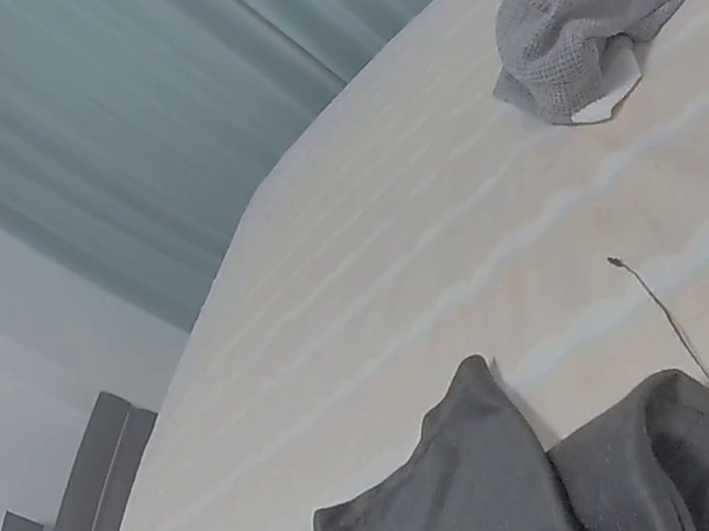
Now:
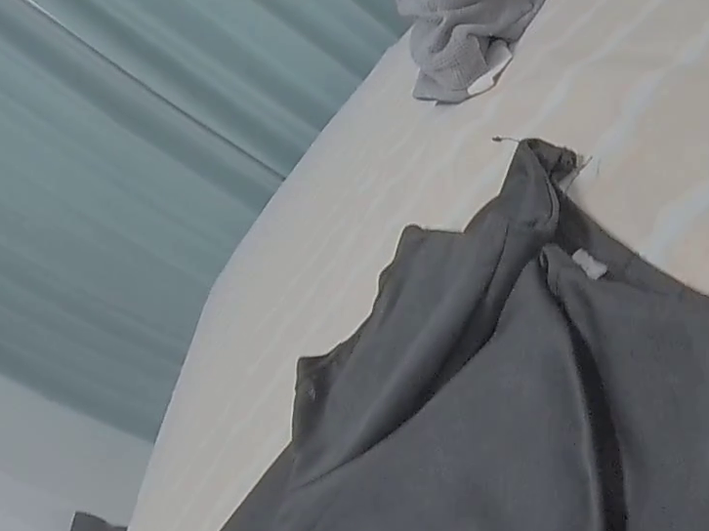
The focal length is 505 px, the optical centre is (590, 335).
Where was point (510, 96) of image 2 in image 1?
[636, 165]
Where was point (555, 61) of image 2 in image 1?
out of view
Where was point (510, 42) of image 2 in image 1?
[639, 44]
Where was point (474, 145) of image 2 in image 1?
[574, 240]
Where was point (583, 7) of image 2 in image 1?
out of view
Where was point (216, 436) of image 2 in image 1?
[229, 441]
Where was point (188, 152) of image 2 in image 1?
[241, 43]
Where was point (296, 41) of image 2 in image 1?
out of view
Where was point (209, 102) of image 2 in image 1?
out of view
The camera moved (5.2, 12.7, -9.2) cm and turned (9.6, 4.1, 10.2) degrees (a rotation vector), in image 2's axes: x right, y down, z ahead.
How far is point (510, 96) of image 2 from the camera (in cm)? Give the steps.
In image 1: (636, 165)
Lens distortion: too large to triangulate
Estimated depth ~ 33.5 cm
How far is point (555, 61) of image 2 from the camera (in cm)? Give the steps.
In image 1: out of view, so can't triangulate
Estimated depth ~ 31.5 cm
